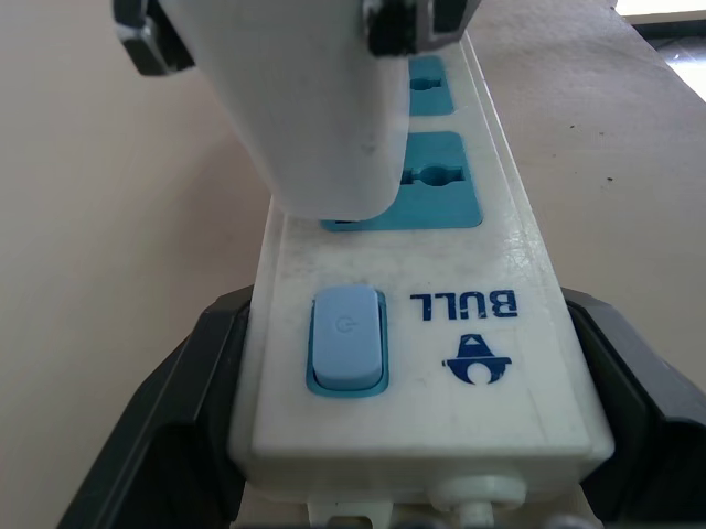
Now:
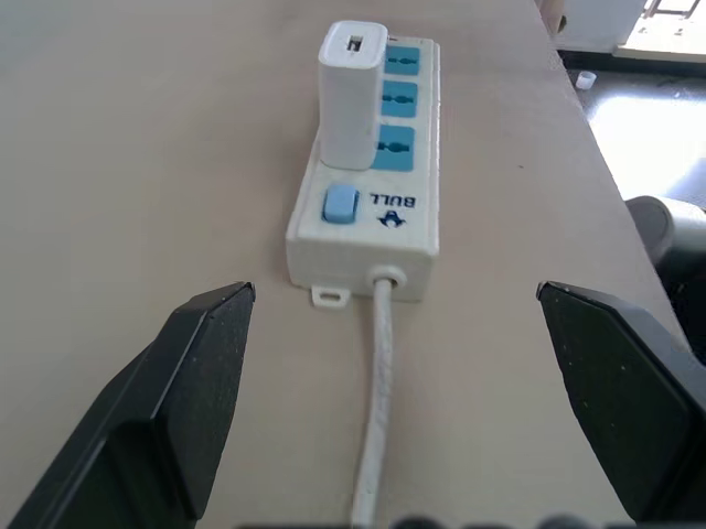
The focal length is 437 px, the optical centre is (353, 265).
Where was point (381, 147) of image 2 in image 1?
[407, 178]
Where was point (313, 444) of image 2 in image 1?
out of view
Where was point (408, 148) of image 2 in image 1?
[461, 174]
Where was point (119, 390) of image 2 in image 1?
on the gripper
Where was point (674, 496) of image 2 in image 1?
on the gripper
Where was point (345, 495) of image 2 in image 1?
out of view
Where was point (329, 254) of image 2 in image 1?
[338, 467]
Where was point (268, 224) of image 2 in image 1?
hidden
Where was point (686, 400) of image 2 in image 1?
on the gripper
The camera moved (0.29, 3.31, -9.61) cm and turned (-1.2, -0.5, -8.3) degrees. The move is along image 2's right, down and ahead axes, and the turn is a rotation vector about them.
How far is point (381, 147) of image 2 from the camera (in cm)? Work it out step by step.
Match in image 1: (407, 178)
Lens distortion: small
With the camera's turn undone = (407, 178) rotated by (1.2, 0.5, 8.3) degrees = (424, 177)
Parallax in x = 424 - 381 = 43 px
Pixels from centre = 424 - 353 = 71 px
Depth = (focal length * move right - pixels from centre * move ahead) / parallax = (437 * 0.29 - 71 * (-9.61)) / 43 = (126.73 - (-682.31)) / 43 = 809.04 / 43 = 18.8 cm
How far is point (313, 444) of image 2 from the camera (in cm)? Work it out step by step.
Match in image 1: out of view, so can't triangulate
Depth by eye ~ 14.6 cm
